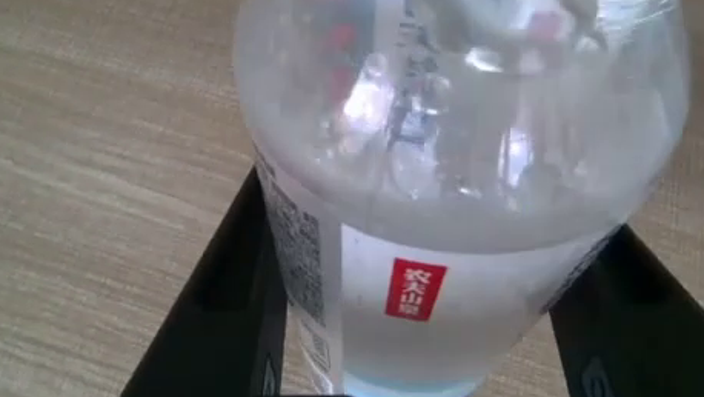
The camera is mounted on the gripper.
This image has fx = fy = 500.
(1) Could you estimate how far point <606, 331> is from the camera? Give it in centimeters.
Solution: Approximately 8.1 cm.
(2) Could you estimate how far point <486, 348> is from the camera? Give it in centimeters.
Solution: Approximately 9.5 cm.
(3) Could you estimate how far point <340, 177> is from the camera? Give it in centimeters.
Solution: Approximately 6.3 cm.
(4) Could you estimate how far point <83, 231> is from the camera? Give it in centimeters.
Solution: Approximately 22.6 cm.
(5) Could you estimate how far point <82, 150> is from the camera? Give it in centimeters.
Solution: Approximately 23.9 cm.
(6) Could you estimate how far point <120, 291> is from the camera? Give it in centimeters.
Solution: Approximately 21.8 cm.
